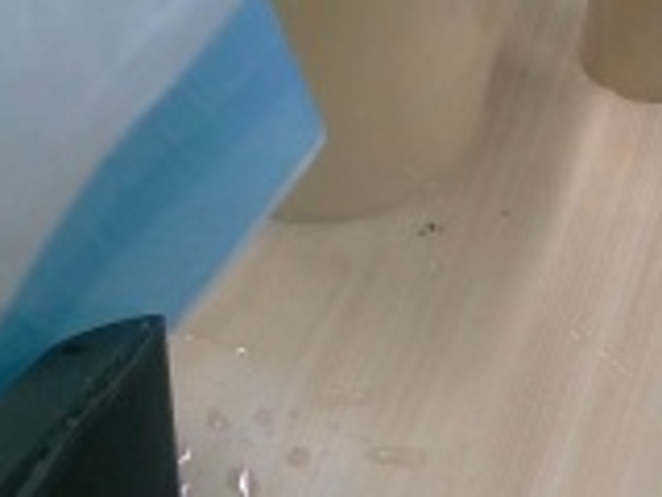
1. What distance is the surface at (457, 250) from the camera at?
12.6 in
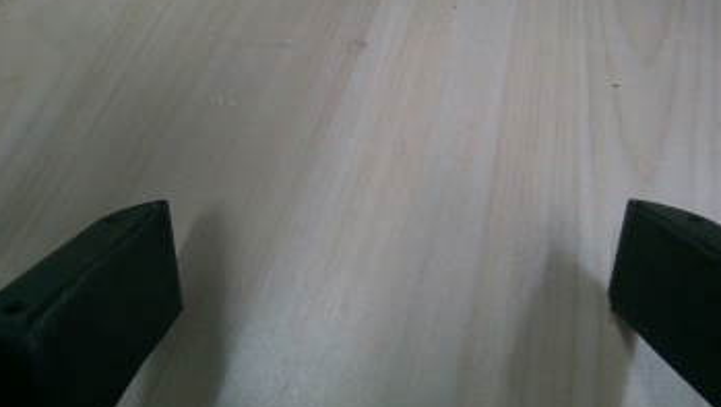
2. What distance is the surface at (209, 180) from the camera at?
4.3 in
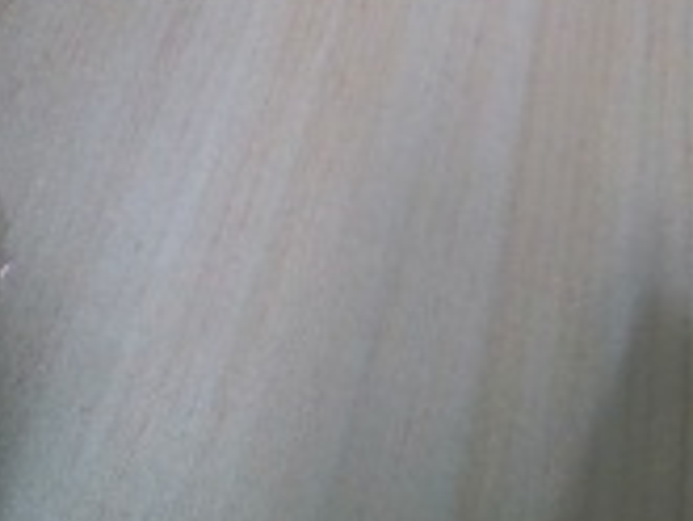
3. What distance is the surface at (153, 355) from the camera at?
3.9 in
